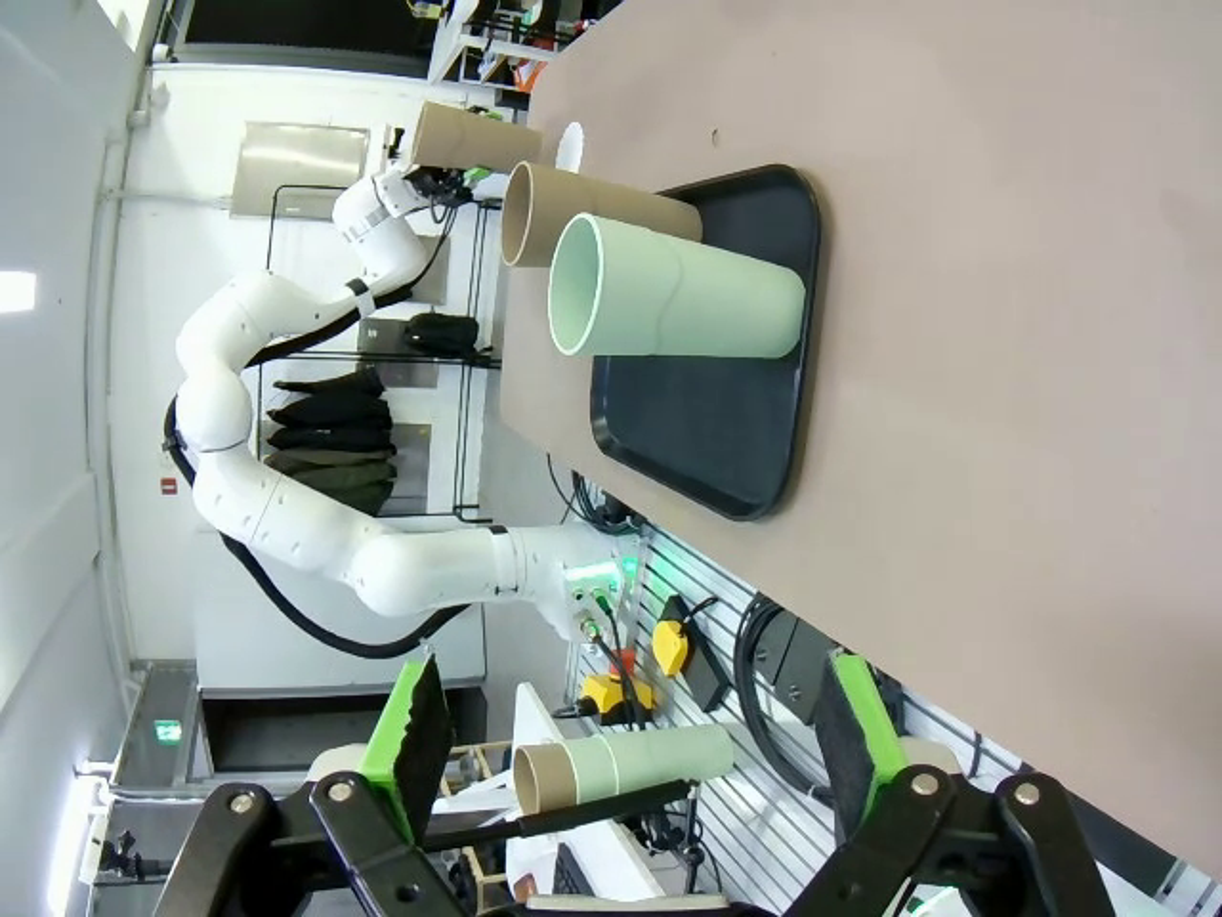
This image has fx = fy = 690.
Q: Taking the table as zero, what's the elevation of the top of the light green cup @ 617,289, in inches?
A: 6.3 inches
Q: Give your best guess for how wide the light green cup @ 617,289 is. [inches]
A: 2.8 inches
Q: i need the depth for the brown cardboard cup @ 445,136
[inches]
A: 30.9 inches
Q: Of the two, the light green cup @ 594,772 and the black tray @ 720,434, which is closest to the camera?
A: the black tray
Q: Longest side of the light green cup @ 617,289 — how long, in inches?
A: 6.8 inches
